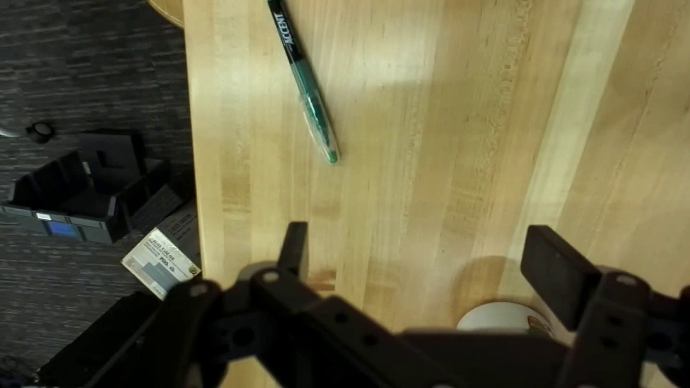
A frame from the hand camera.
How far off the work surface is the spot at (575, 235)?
0.0 cm
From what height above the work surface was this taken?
28.0 cm
